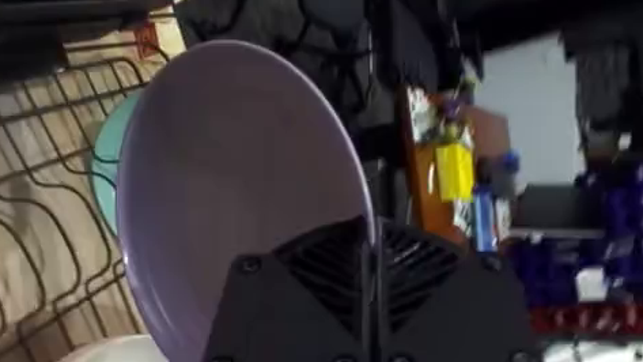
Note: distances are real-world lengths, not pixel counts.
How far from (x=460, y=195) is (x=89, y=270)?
1262 mm

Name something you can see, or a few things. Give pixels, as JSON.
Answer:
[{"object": "plate", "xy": [239, 184]}]

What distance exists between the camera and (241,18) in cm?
211.6

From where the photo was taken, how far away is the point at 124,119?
41.9cm

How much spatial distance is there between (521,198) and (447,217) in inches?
57.14

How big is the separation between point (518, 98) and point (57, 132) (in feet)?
12.812

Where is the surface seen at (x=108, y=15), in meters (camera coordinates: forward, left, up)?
(0.357, 0.145, 0.113)

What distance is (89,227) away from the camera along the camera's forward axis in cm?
43.7

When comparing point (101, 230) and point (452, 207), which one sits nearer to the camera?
point (101, 230)

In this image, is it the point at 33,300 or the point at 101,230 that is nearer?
the point at 33,300

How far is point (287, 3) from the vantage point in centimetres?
243.8

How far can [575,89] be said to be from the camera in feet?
12.114

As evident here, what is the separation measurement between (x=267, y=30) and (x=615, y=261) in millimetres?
3164

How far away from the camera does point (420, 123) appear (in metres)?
1.503

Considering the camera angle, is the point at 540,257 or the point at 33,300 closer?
the point at 33,300

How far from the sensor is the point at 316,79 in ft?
8.064

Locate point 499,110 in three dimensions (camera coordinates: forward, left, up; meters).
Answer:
(3.915, -1.440, 0.567)

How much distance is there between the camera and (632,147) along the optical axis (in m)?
3.590
